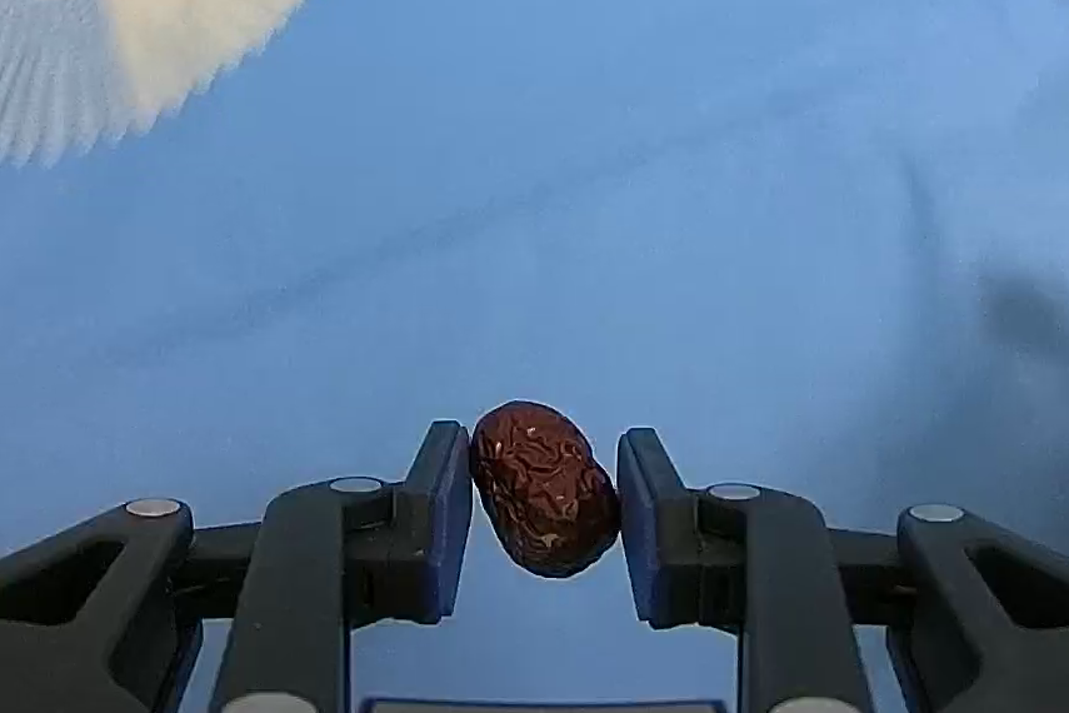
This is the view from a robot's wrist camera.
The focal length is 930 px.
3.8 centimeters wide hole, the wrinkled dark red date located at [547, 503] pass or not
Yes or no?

yes

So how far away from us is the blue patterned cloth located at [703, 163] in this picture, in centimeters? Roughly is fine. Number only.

34

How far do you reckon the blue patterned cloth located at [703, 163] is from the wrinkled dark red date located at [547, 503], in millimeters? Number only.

226

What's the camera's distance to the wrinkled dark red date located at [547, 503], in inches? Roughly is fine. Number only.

5

